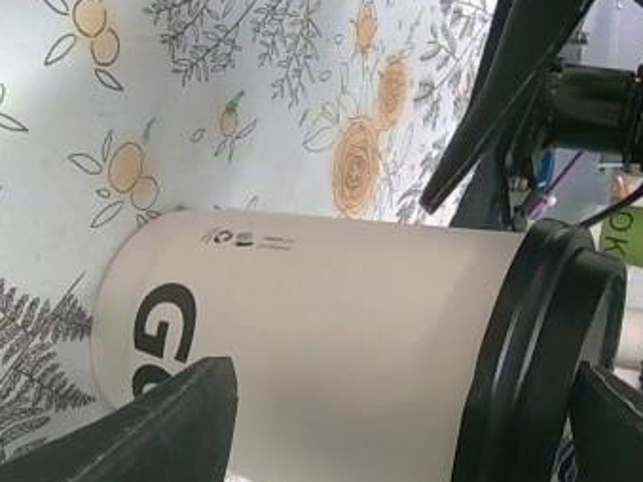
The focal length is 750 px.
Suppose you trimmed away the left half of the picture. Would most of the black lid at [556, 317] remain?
yes
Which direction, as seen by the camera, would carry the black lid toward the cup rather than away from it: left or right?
left
